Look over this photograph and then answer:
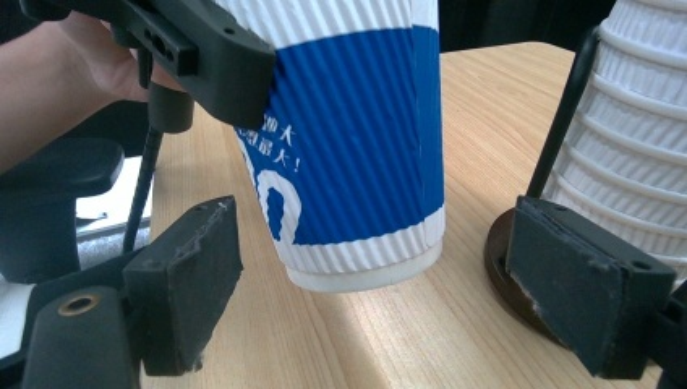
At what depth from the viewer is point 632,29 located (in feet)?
0.390

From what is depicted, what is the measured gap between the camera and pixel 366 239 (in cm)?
8.2

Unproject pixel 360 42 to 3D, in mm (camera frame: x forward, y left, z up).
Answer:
(69, -3, 30)

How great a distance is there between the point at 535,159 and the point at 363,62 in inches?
11.21

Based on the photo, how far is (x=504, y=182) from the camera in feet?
0.918

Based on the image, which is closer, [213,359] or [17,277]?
[213,359]

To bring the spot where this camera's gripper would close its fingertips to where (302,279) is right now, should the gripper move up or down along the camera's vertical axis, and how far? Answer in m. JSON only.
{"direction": "down", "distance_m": 0.020}

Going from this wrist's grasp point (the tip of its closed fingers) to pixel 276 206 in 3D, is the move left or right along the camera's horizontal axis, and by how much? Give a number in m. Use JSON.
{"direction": "left", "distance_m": 0.025}

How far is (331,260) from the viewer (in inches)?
3.32

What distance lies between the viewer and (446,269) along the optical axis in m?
0.211

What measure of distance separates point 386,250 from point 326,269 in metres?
0.015

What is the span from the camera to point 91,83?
8.55 inches

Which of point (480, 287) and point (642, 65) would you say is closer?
point (642, 65)

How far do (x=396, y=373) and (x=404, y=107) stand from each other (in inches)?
5.34

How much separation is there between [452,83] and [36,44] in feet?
1.317

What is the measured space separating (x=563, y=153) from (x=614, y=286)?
0.098m

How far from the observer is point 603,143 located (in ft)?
0.442

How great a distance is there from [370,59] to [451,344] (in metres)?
0.153

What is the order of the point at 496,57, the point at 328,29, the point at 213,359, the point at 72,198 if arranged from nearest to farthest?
the point at 328,29 < the point at 213,359 < the point at 72,198 < the point at 496,57

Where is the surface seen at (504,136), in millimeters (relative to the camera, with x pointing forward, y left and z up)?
(337, -155, 55)

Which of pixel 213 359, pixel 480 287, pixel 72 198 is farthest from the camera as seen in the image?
pixel 72 198

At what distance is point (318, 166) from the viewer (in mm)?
77

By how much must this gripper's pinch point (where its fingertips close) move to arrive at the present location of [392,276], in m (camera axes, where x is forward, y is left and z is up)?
(-0.027, -0.003, -0.013)

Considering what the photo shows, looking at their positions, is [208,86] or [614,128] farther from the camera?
[614,128]

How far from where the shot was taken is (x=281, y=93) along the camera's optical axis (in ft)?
0.239

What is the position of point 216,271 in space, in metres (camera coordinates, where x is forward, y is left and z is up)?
(0.095, 0.034, -0.021)

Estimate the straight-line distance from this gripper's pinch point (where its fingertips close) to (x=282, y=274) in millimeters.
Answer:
117
